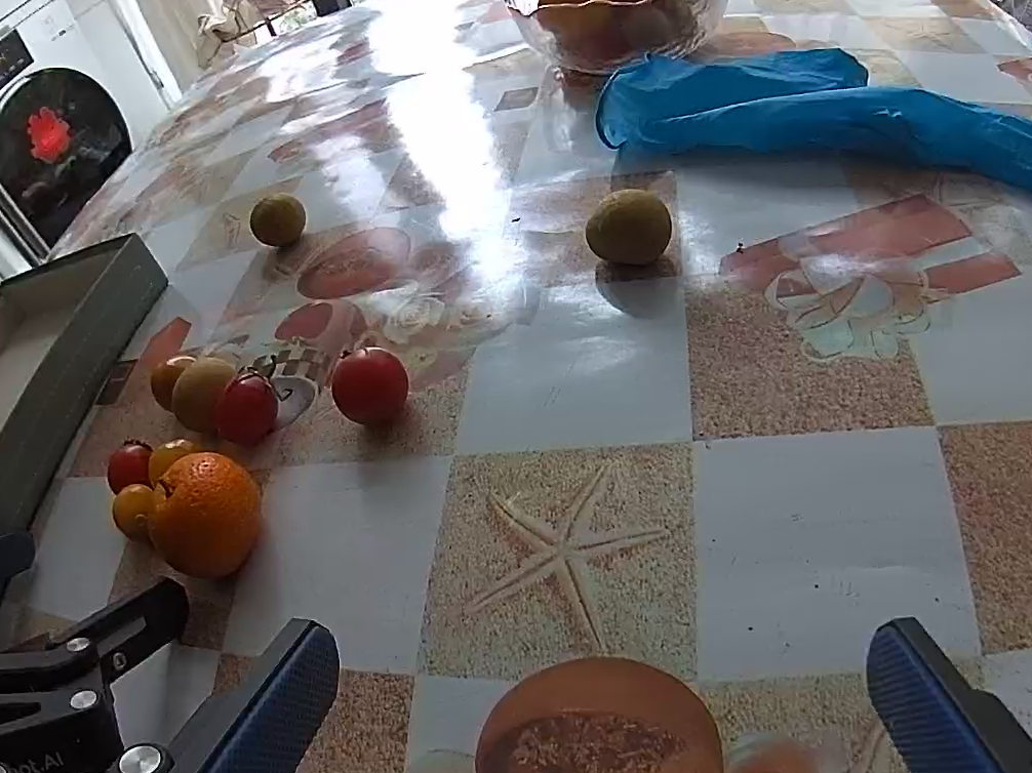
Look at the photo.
**Question:** In a horizontally mirrored copy of this shot, the yellowish round fruit @ (629, 229) sits on which side of the red tomato @ (367, 381), right or left?
**Answer:** left

**Question:** Which way should I push the red tomato @ (367, 381) to get it farther from the yellowish round fruit @ (629, 229): right or left, from the camera's view?
**Answer:** left

